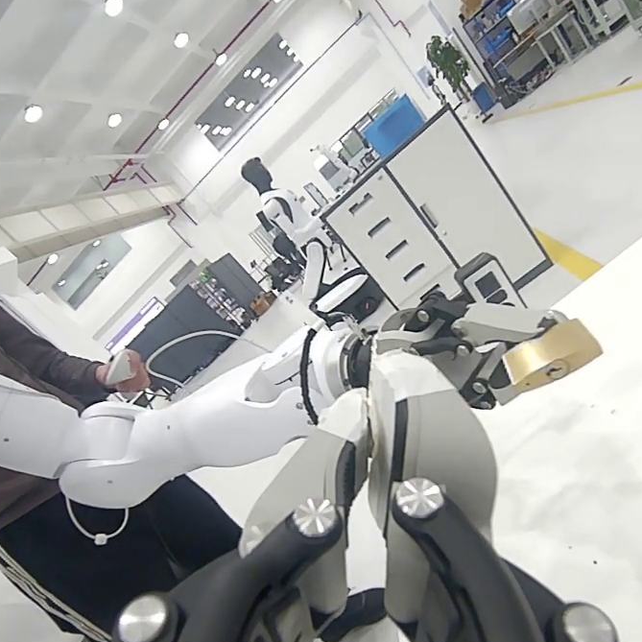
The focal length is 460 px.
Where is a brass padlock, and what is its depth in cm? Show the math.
Pixel: (545, 359)
Endpoints: (509, 377), (592, 334)
Span in the image = sqrt((592 - 509)**2 + (377 - 334)**2) = 93 px
Real span ~ 4.5 cm
Depth = focal length * real span / span in the image = 460 * 4.5 / 93 = 22.3 cm
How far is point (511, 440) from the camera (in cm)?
45.5
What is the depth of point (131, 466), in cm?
50.7
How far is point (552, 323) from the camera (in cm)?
24.6
